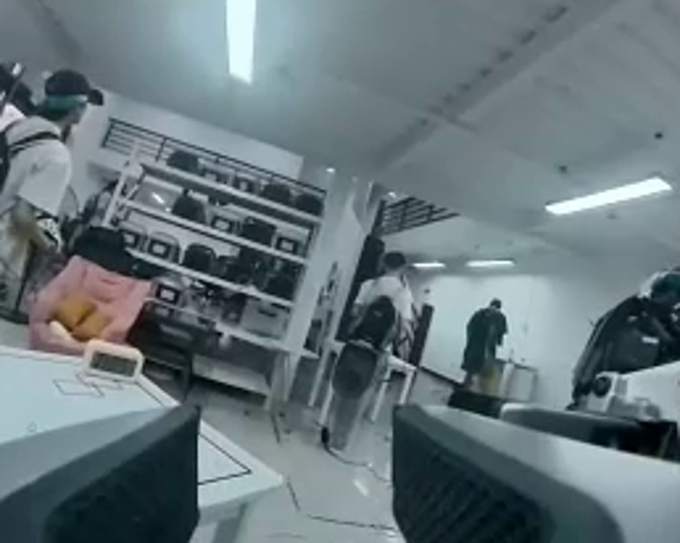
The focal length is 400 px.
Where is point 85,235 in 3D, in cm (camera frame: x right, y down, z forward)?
(-218.1, -26.4, 301.3)

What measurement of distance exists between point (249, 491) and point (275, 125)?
397.4 centimetres

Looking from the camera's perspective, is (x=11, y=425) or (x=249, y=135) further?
(x=249, y=135)

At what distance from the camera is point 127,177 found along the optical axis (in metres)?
3.52

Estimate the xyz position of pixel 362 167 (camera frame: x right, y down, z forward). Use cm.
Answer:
(26.5, -117.0, 439.1)

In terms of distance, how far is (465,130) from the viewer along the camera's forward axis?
306.8cm

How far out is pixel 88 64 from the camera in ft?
12.02

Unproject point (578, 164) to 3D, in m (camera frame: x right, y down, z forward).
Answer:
(2.088, -0.873, 3.155)

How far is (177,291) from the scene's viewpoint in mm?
3611

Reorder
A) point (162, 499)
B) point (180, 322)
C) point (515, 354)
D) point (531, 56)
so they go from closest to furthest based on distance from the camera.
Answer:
point (162, 499), point (531, 56), point (180, 322), point (515, 354)

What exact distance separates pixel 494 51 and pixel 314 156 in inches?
106.79

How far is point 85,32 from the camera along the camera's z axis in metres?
3.00

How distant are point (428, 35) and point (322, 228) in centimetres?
223.7

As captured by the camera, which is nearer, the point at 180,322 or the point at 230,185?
the point at 180,322

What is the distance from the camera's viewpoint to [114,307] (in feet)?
8.10

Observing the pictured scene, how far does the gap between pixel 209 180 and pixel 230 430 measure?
2283 millimetres

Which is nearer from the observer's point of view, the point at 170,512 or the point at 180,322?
the point at 170,512

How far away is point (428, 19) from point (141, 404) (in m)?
2.46

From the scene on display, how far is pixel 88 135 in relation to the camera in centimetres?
403.6

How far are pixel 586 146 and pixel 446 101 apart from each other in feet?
3.90

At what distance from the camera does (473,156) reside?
136.69 inches

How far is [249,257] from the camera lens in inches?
152.95

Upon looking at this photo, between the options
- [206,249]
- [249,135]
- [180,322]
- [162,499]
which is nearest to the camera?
[162,499]
